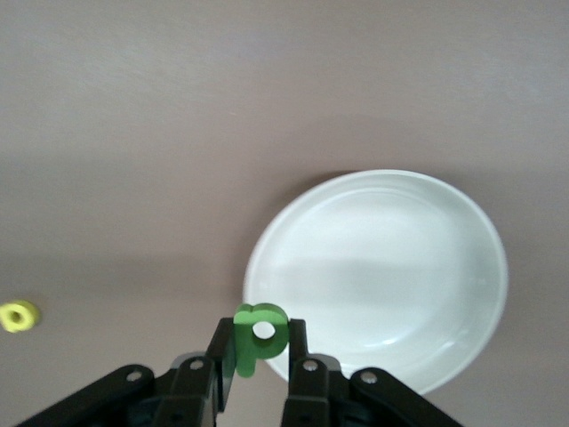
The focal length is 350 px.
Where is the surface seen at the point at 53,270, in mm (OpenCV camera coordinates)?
(-191, 46, 279)

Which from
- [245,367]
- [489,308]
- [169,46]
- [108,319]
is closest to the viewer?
[245,367]

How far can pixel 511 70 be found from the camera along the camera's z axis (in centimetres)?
24.4

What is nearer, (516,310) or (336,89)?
(336,89)

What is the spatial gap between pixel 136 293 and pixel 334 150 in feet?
0.653

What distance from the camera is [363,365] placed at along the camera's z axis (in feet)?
0.978

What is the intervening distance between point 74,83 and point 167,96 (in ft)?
0.218

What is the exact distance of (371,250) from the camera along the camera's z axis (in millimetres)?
273

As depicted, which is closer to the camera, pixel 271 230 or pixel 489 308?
pixel 271 230

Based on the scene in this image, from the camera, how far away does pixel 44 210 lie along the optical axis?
0.266 meters

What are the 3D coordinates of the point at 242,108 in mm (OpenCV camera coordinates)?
(-32, -77, 249)

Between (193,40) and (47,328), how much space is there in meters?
0.267

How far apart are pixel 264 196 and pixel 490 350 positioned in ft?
0.803

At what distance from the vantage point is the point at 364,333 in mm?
294

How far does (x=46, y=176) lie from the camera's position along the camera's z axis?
0.849ft

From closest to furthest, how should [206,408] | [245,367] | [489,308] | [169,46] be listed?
[206,408], [245,367], [169,46], [489,308]

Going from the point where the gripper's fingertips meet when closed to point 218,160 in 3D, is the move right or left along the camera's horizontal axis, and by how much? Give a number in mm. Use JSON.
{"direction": "left", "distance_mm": 41}

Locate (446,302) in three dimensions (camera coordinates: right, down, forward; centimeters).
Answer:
(13.3, 7.2, 28.4)

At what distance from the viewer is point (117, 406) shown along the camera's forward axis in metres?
0.098

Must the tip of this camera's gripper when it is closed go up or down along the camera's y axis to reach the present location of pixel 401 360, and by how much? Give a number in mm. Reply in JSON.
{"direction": "down", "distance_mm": 67}

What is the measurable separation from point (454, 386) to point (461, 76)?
0.881 ft

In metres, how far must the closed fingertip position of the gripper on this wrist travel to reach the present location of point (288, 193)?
0.128

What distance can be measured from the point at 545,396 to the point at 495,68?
0.978 feet

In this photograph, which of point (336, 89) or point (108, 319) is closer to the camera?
point (336, 89)

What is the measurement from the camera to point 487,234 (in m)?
0.253

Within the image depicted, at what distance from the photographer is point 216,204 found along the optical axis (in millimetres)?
267

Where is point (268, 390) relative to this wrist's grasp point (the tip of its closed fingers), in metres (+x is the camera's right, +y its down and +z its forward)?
(-0.006, 0.101, 0.149)
